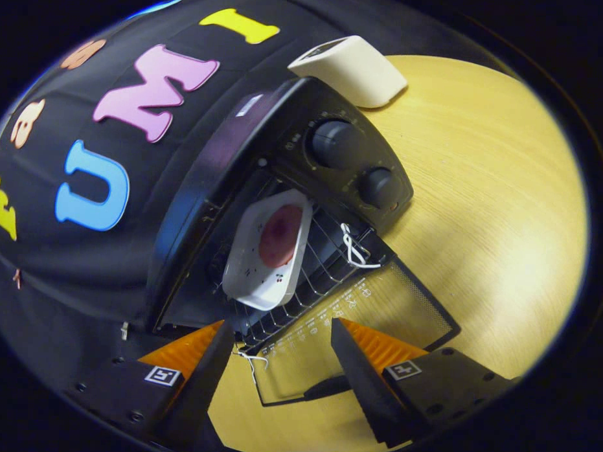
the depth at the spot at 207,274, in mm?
318 millimetres
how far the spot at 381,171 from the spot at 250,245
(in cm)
19.4 centimetres
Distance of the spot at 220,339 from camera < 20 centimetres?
yes
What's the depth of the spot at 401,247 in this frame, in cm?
22.0 centimetres
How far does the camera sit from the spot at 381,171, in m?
0.160 metres
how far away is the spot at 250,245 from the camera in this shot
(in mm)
277 millimetres
